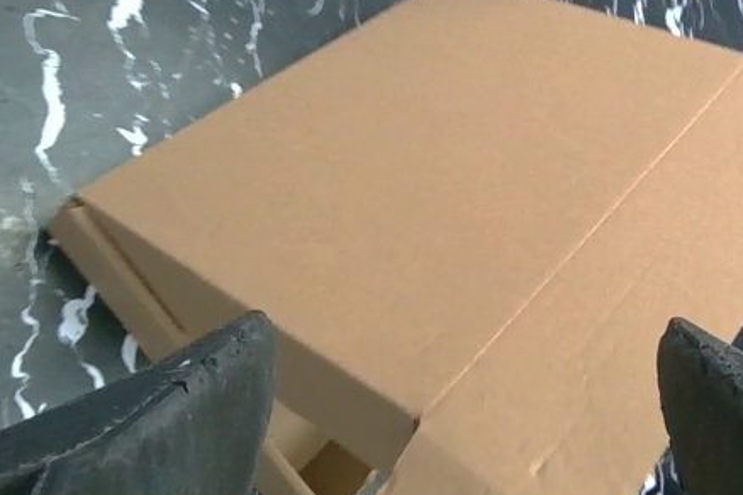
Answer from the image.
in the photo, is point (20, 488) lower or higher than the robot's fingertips lower
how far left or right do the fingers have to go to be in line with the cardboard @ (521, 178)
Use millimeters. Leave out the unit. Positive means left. -20
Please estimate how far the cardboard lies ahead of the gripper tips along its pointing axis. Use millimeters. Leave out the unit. 111
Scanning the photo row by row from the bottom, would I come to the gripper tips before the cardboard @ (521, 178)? yes
